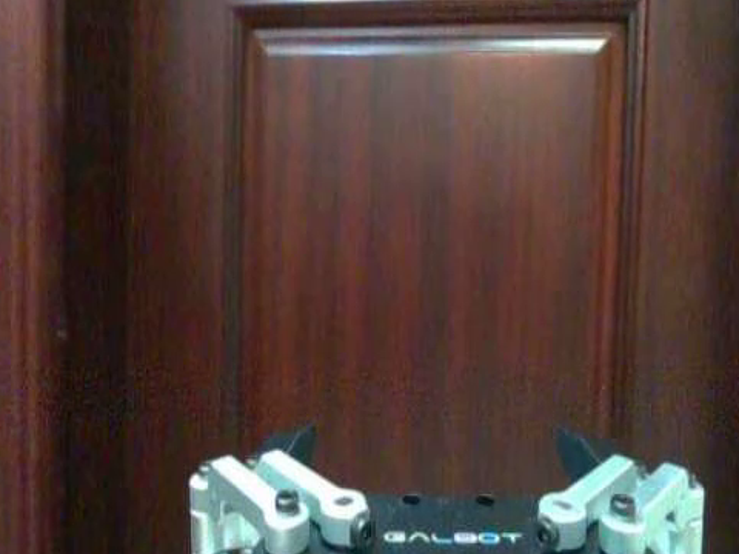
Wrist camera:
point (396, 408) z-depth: 0.547 m.
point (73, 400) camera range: 0.544 m.
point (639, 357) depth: 0.490 m.
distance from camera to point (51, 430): 0.524 m.
